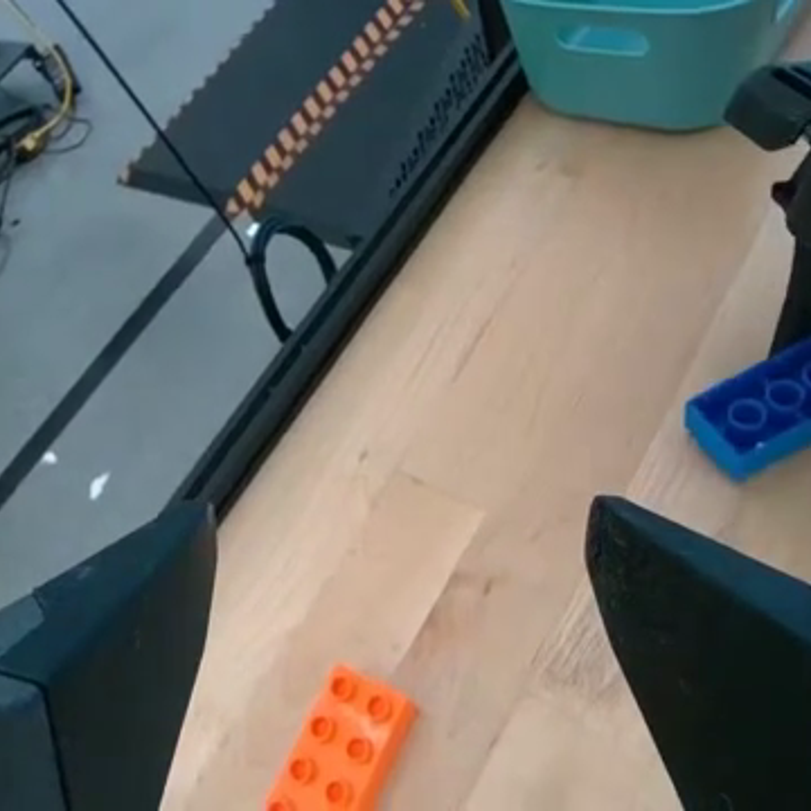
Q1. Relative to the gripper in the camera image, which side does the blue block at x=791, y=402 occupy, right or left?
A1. right

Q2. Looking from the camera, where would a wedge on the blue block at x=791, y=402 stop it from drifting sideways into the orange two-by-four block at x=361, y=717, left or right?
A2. left

